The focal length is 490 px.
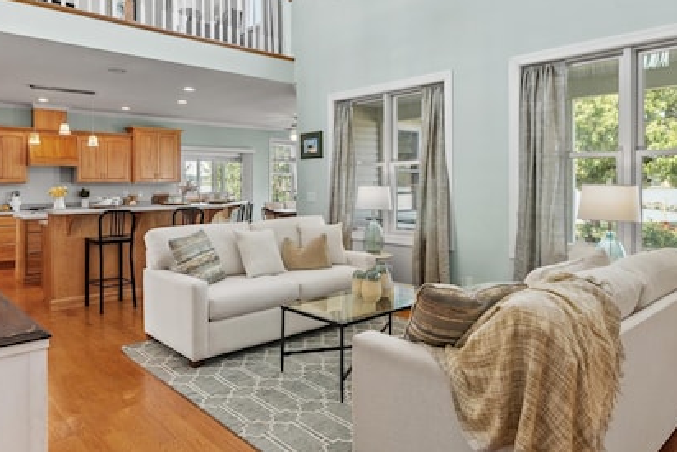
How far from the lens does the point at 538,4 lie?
4229 millimetres

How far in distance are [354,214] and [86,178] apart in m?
5.40

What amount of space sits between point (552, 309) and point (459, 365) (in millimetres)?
374

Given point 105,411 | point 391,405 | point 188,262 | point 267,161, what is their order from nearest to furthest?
point 391,405
point 105,411
point 188,262
point 267,161

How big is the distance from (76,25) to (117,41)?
0.42 m

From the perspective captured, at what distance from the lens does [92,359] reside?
11.6ft

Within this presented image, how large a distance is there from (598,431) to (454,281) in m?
3.42

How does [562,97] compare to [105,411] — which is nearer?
[105,411]

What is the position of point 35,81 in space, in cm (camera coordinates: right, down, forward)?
(-405, -193, 600)

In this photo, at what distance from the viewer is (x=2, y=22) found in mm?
3974

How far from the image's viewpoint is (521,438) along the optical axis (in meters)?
1.64

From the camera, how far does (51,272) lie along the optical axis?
4.89 m

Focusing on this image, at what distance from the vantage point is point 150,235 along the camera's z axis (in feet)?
12.7

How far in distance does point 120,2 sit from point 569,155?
25.5 feet

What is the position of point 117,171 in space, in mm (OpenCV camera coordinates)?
(-4190, -1032, 8775)

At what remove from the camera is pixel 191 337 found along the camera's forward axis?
11.0ft

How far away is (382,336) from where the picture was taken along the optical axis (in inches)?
84.8

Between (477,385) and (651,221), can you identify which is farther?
(651,221)

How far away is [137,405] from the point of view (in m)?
2.85

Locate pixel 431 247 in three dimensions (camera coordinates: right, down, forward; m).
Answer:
(0.92, 0.20, 5.05)

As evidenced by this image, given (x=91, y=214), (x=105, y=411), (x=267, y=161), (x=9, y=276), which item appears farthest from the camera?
(x=267, y=161)

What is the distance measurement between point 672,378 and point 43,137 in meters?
8.74

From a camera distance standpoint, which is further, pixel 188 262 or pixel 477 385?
pixel 188 262
